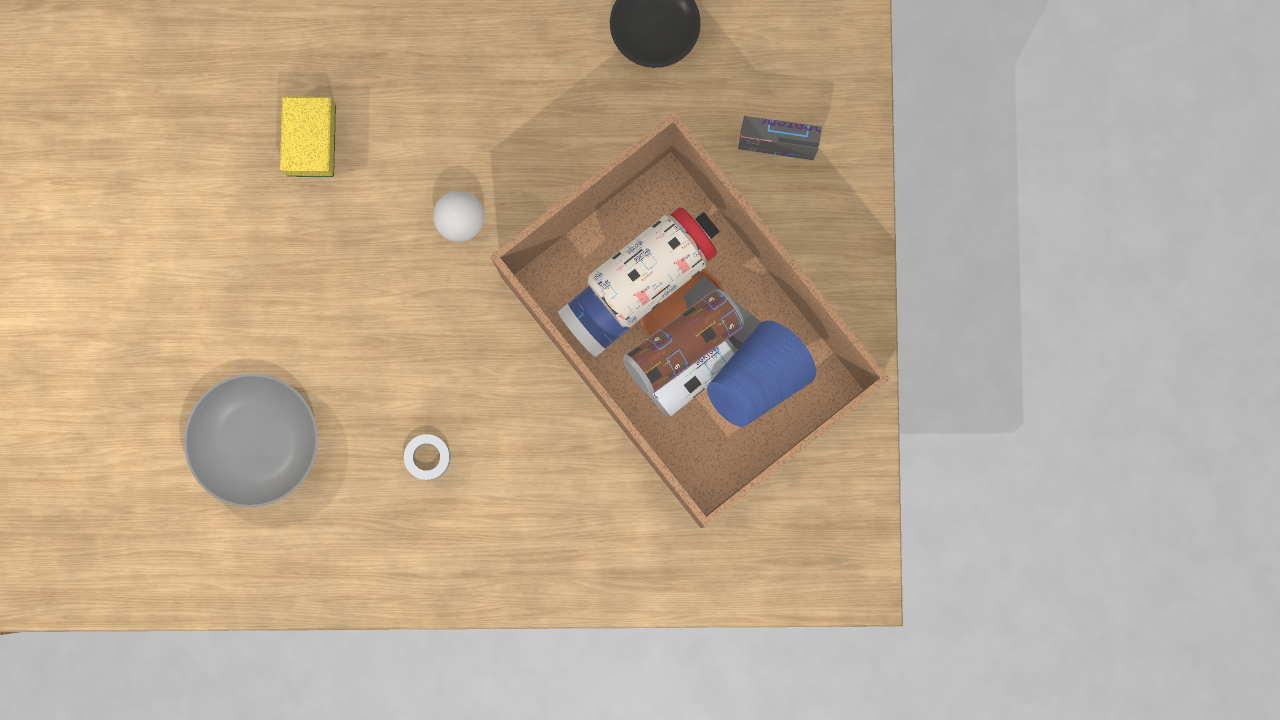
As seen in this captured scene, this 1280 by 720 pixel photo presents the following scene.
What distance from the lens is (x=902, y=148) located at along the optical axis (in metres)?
3.147

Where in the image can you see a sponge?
[307,136]

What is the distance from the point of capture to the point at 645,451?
2.140m

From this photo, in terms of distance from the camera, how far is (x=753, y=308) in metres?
2.322

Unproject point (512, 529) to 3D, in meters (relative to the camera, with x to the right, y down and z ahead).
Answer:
(-0.150, 0.199, 2.302)

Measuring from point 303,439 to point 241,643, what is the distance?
2.899ft

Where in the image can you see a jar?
(652,267)

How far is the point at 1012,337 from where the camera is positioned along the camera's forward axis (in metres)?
3.119

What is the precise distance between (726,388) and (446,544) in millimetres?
401

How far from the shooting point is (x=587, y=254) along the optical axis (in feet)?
7.639

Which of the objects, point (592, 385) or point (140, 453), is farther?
point (140, 453)

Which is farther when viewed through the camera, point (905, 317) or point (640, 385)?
point (905, 317)

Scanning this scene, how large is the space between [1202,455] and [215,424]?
1.603 m

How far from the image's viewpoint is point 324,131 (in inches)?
90.72

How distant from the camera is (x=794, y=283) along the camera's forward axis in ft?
7.263

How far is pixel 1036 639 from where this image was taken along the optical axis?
3.075 meters

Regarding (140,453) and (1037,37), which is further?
(1037,37)

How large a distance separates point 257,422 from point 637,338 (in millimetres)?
459

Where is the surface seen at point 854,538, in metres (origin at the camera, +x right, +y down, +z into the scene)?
(0.252, 0.210, 2.300)
